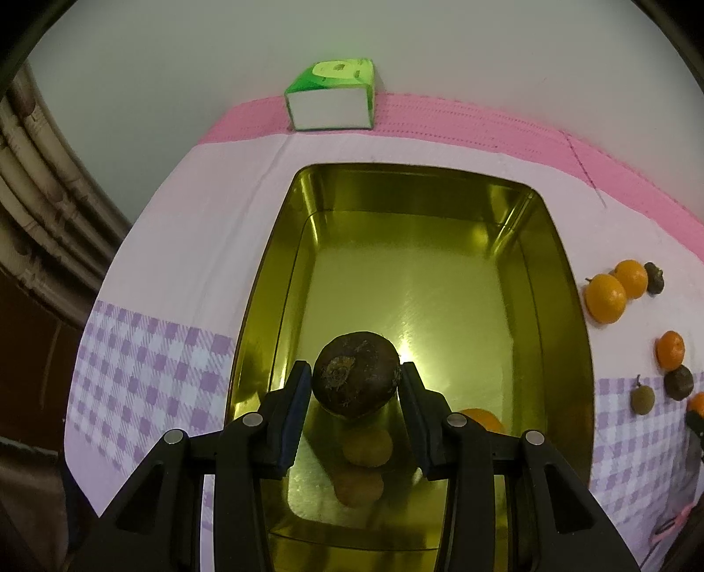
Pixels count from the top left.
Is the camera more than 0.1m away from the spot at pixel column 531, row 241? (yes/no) Yes
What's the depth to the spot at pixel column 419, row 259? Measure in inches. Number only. 7.2
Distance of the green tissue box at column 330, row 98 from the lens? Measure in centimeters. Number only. 23.5
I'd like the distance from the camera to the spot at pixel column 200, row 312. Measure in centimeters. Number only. 17.6
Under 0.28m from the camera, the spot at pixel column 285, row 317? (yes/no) Yes
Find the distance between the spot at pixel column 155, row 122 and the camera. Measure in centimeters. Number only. 36.7
